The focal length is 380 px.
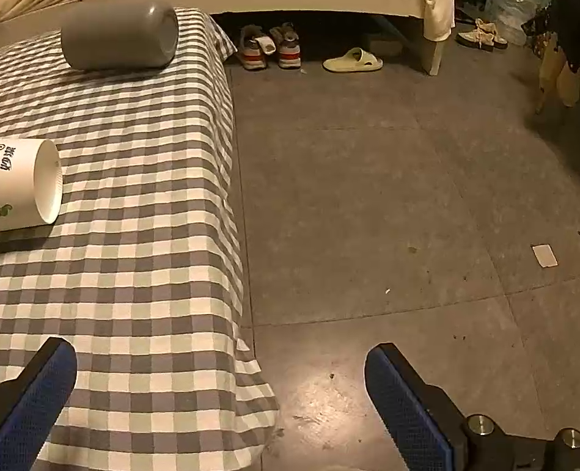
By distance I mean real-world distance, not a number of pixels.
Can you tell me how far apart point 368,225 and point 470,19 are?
2005 millimetres

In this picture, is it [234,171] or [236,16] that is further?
[236,16]

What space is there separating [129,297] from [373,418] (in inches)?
23.20

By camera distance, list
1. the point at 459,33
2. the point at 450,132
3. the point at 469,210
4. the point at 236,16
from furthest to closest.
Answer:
the point at 459,33, the point at 236,16, the point at 450,132, the point at 469,210

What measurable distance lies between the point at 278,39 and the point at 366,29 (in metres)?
0.50

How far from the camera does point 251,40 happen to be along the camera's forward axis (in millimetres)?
1239

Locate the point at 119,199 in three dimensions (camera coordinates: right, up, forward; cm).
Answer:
(-10.5, 2.3, 21.5)

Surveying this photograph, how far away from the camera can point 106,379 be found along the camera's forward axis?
0.487ft

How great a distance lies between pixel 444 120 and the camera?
119.4cm

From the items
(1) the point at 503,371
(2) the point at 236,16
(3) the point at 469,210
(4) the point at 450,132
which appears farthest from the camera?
(2) the point at 236,16

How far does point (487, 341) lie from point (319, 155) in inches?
25.38

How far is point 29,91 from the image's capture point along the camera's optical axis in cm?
30.0

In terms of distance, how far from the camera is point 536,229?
0.94 meters

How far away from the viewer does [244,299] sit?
2.456 feet

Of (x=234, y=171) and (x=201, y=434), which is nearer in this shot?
(x=201, y=434)

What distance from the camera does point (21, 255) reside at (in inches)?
7.26

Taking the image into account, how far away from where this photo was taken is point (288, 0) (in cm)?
107.9

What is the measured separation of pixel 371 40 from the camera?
1.39 metres

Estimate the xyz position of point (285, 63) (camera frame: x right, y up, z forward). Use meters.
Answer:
(0.001, 0.630, 1.291)

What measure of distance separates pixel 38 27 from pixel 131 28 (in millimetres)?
1082

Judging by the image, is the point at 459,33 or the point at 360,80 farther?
the point at 459,33

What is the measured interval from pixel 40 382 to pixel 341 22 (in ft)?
5.65

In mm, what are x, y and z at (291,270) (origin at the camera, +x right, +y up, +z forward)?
(4, -73, 798)
